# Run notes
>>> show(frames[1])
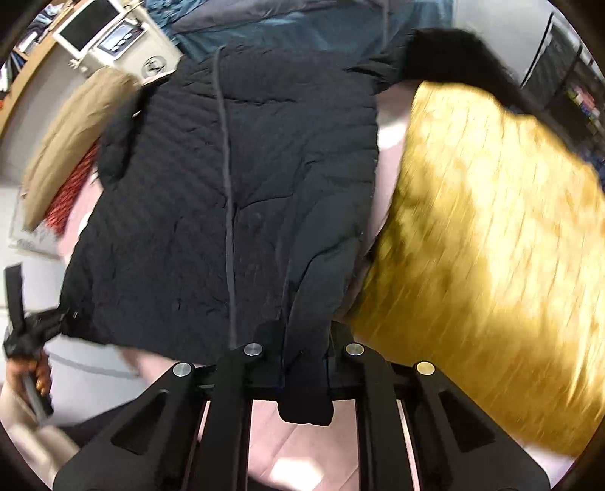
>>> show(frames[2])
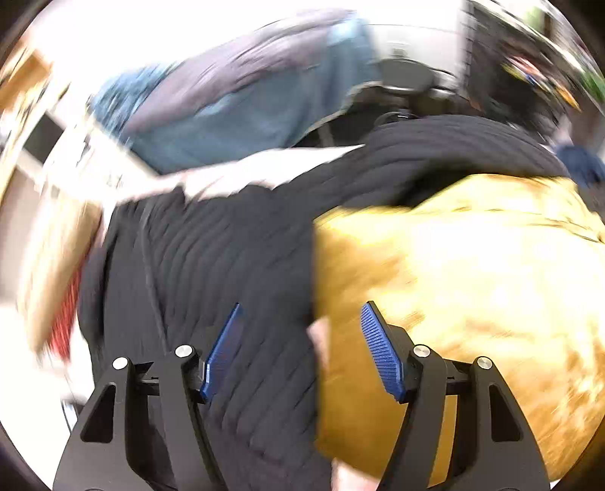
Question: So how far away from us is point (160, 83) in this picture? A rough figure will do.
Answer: Approx. 1120 mm

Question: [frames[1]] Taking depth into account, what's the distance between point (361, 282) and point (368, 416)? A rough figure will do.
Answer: Approx. 187 mm

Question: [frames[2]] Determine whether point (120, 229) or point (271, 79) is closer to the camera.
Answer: Point (120, 229)

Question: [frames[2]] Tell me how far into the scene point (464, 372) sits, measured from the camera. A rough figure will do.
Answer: Approx. 64 mm

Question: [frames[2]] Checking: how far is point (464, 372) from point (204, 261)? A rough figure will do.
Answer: Approx. 292 mm

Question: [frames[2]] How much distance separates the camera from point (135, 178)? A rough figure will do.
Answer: Approx. 1057 mm

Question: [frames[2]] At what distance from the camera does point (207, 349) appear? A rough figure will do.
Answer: Approx. 74 mm

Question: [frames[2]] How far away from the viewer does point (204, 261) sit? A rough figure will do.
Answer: Approx. 285 mm

